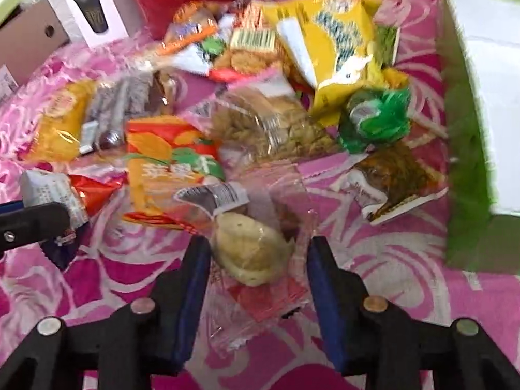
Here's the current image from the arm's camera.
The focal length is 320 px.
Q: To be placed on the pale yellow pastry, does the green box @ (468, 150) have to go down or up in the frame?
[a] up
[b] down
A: b
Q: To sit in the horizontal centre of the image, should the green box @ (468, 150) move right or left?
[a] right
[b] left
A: b
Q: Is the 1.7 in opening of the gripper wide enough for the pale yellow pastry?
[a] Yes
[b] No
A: a
